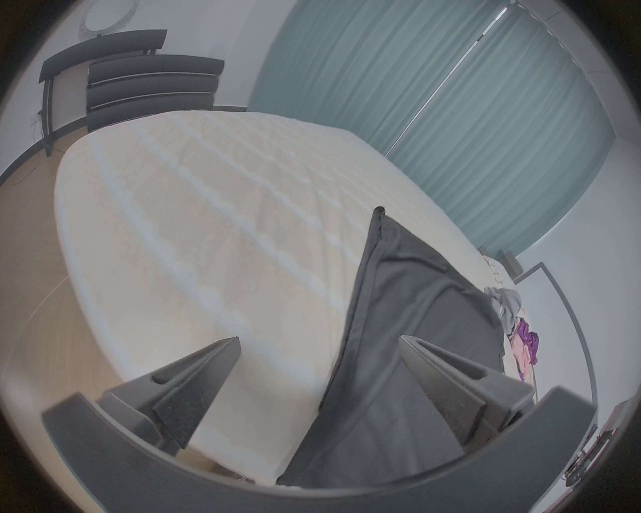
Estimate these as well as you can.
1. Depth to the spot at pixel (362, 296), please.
Somewhere near 0.194 m.
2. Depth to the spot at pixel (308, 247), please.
Somewhere near 0.200 m.
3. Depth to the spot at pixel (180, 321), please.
Somewhere near 0.097 m.
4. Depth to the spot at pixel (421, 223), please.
Somewhere near 0.509 m.
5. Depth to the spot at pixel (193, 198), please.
Somewhere near 0.155 m.
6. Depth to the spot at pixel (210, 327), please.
Somewhere near 0.106 m.
